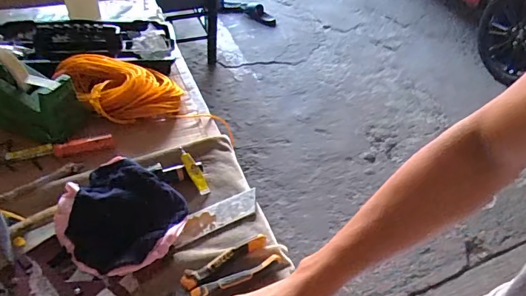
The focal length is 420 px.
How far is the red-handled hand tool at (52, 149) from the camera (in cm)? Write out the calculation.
Edge pixels: (5, 158), (112, 140)
Physical size parallel to the image plane ≈ 16.5 cm
Size in pixels = √((112 - 5)² + (158 - 140)²) = 109 px
Depth = focal length × physical size / size in pixels = 420 × 16.5 / 109 = 63.6 cm
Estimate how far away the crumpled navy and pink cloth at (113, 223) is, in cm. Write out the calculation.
Edge pixels: (63, 247), (174, 188)
Physical size parallel to the image plane ≈ 15.8 cm
Size in pixels = √((174 - 63)² + (247 - 188)²) = 126 px
Depth = focal length × physical size / size in pixels = 420 × 15.8 / 126 = 52.7 cm
